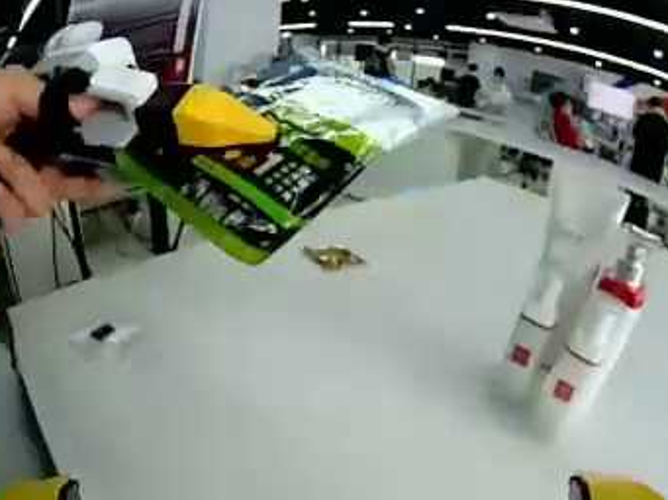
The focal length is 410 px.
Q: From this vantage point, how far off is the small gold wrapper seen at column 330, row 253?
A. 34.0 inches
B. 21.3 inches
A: B.
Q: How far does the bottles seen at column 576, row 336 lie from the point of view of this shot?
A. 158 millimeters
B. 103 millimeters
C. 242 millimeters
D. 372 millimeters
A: C.
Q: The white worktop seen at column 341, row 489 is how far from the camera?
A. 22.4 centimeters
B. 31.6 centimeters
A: A.
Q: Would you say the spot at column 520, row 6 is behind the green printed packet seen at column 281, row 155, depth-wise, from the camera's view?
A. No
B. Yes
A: B.
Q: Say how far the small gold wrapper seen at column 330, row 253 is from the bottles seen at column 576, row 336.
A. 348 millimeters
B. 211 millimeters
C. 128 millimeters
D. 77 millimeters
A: A.
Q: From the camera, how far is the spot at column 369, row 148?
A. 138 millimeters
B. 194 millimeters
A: B.
